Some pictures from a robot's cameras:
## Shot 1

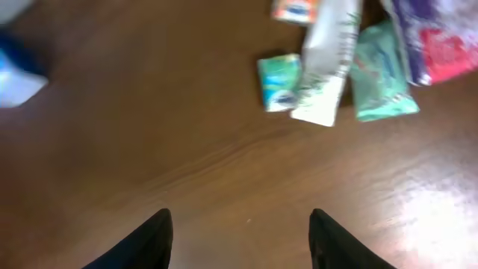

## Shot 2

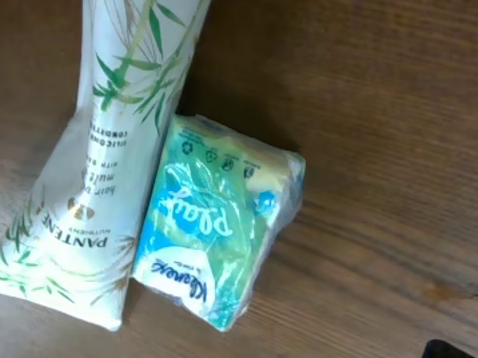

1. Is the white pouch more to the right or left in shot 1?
right
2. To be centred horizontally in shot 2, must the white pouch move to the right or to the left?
right
